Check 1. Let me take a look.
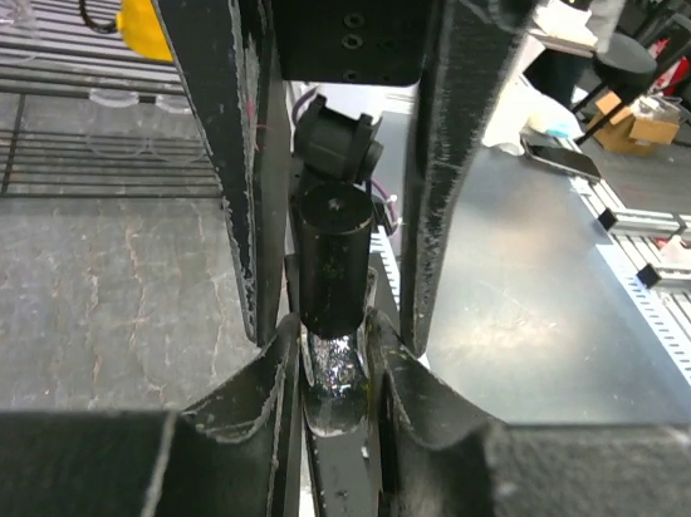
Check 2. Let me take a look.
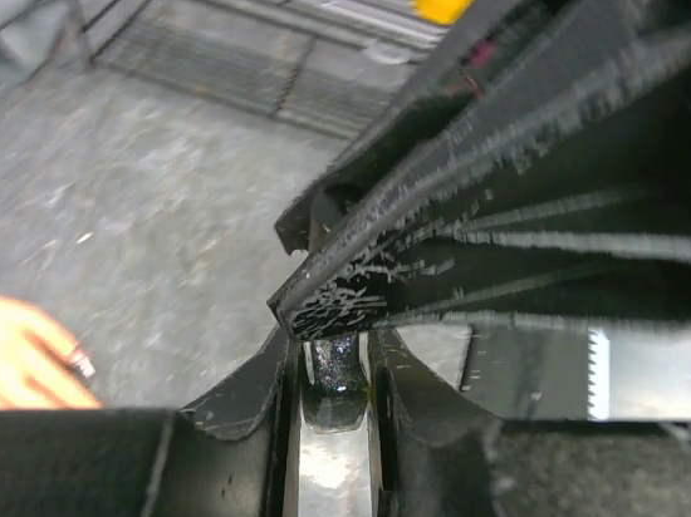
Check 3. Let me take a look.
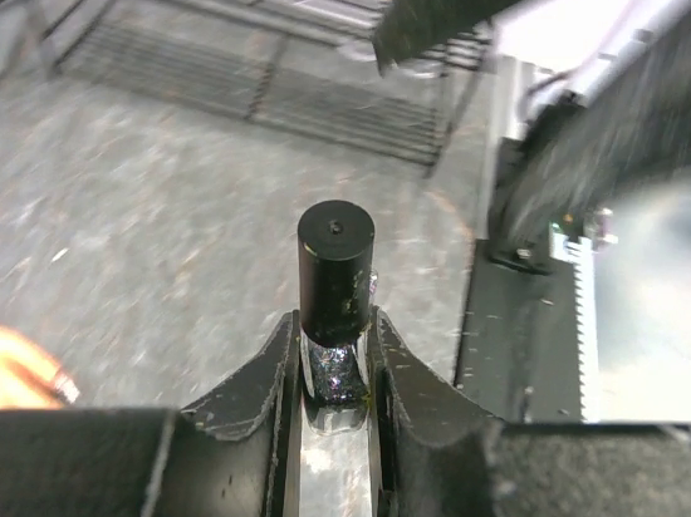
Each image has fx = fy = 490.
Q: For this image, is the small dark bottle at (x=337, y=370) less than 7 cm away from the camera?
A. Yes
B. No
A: B.
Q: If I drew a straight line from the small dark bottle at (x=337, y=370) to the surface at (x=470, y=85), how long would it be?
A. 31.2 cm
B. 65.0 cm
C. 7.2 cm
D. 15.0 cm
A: B.
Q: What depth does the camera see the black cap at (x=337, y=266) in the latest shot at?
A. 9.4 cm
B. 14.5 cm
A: A.
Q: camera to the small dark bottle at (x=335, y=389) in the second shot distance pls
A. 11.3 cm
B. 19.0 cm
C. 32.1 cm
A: A.
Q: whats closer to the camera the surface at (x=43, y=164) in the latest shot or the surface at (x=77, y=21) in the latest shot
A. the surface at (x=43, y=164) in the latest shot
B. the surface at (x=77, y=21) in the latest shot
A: A.
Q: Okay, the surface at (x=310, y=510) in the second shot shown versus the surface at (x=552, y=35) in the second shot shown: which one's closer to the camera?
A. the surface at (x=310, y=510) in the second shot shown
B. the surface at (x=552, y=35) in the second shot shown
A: B.
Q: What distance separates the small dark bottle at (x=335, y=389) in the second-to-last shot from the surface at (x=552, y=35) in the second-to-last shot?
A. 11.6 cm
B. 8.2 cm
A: B.
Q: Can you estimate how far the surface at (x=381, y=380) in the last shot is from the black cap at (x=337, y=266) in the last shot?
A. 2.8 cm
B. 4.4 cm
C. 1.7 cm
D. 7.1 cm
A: A.
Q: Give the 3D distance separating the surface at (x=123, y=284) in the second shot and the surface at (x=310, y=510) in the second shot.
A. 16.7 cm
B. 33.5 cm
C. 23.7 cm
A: C.
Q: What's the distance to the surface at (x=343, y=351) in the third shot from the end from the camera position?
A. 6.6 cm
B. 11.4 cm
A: B.
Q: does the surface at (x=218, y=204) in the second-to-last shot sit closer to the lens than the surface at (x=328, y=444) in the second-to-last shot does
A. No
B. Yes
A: A.
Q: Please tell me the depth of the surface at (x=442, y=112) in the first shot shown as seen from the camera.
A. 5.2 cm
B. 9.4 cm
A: B.
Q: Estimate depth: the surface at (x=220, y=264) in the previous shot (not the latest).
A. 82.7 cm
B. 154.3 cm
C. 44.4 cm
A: C.
